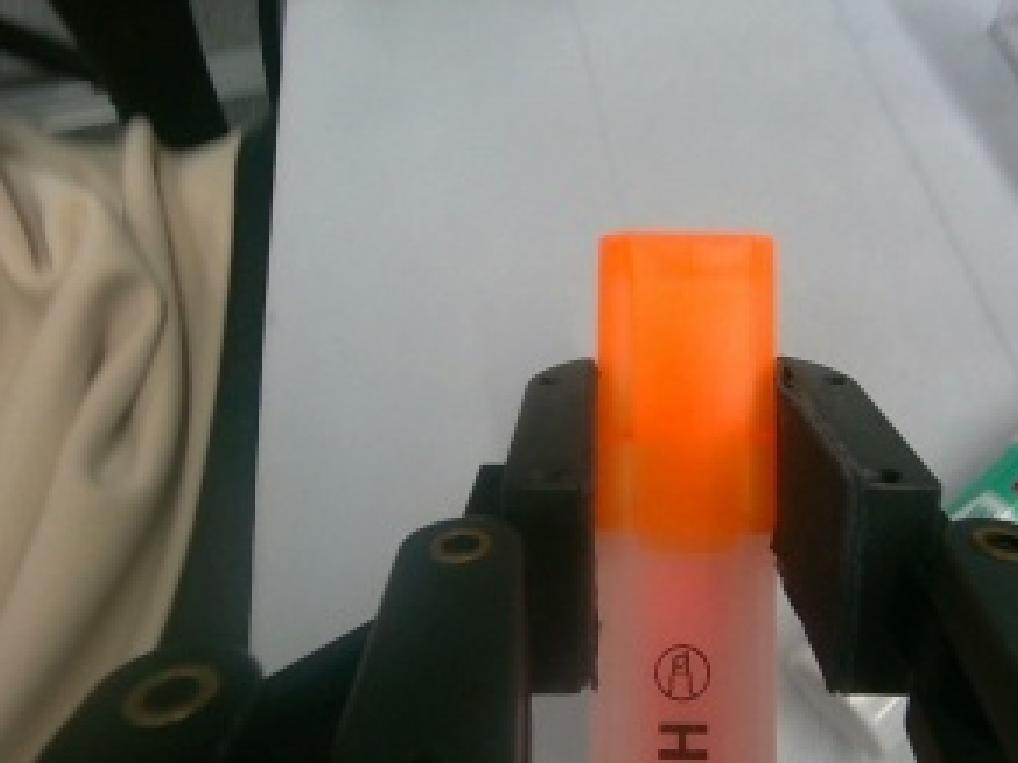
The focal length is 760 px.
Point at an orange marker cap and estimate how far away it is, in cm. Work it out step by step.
Pixel: (683, 281)
Endpoints: (599, 390), (771, 390)
Apparent span = 771 - 599 = 172 px
Real span ≈ 2.2 cm
Depth = focal length × real span / apparent span = 760 × 2.2 / 172 = 9.7 cm
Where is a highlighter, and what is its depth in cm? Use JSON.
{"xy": [683, 456], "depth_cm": 9.5}
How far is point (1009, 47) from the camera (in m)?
0.249
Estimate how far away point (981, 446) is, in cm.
19.0
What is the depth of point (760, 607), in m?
0.096
